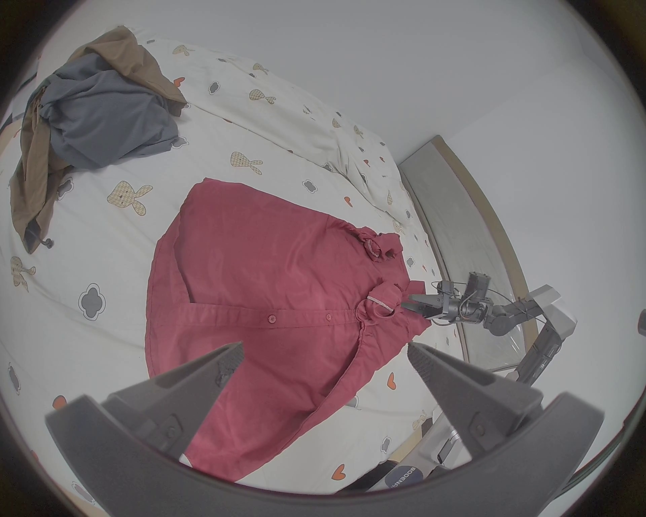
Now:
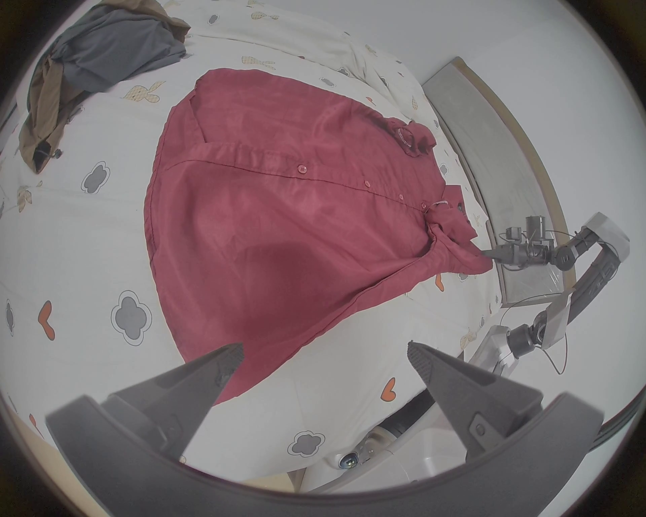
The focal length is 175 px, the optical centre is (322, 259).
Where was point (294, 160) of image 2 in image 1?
[266, 311]
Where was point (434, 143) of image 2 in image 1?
[401, 249]
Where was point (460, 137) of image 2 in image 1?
[431, 217]
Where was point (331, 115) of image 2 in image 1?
[306, 241]
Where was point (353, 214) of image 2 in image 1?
[312, 351]
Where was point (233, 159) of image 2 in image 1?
[214, 320]
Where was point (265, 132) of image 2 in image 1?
[242, 278]
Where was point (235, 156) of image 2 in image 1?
[216, 316]
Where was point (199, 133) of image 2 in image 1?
[184, 287]
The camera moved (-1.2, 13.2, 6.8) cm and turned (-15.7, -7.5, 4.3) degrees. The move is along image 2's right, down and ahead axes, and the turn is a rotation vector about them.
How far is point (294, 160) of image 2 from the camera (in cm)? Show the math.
Same point in image 1: (266, 311)
Lens distortion: too large to triangulate
Estimated depth ~ 19.5 cm
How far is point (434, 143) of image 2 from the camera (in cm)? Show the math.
Same point in image 1: (401, 249)
Lens distortion: too large to triangulate
Estimated depth ~ 35.5 cm
